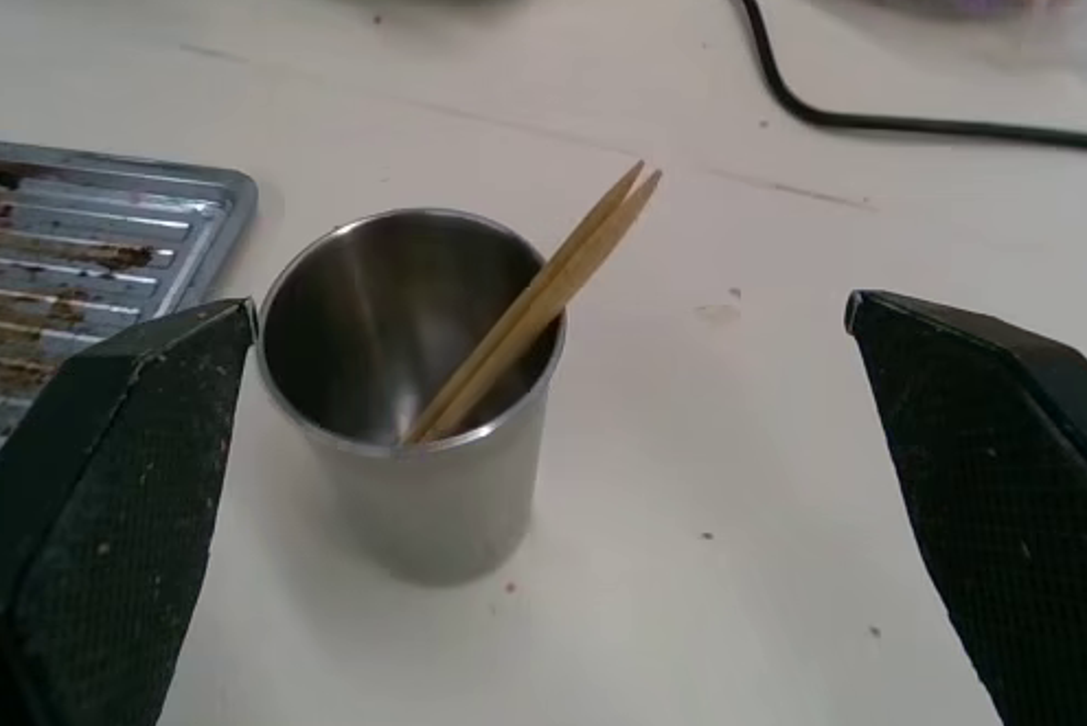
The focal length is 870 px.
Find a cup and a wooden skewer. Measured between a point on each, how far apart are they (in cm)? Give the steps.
Cup: at (382, 308), depth ≈ 21.3 cm
Wooden skewer: at (601, 242), depth ≈ 18.3 cm
Difference in the image plane ≈ 5.3 cm
Depth difference = 21.3 - 18.3 = 3.0 cm
Total distance = √(difference in the image plane² + depth difference²) = √(5.3² + 3.0²) = 6.1 cm
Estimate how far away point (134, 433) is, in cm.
7.1
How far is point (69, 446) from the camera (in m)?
0.065
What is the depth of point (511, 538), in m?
0.223
